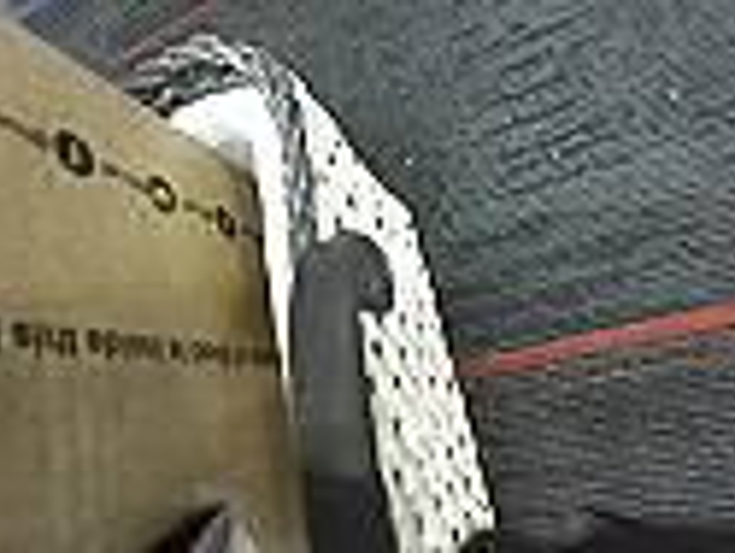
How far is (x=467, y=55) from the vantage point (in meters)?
0.328

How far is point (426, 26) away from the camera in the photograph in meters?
0.342

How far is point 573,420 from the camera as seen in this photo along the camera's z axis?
0.268 meters

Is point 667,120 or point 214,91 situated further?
point 667,120

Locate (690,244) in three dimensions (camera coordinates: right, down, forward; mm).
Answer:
(157, -16, 266)

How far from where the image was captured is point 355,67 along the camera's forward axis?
35.4 cm

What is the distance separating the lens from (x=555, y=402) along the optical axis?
27.2 centimetres

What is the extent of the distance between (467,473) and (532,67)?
0.755ft

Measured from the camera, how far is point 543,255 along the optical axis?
288mm

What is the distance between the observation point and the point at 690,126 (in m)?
0.277

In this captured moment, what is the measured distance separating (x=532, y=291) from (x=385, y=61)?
0.181m

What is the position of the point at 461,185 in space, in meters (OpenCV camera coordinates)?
(0.055, -0.054, 0.312)

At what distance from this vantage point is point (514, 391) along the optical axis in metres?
0.280

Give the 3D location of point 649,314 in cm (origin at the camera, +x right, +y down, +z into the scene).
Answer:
(13.8, 1.9, 26.5)

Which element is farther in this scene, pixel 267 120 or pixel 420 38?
pixel 420 38

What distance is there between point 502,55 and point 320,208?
215 mm

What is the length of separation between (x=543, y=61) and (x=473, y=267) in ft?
0.419

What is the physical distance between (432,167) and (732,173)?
0.149 metres

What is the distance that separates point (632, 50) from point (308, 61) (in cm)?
20.3

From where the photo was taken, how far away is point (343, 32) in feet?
1.193
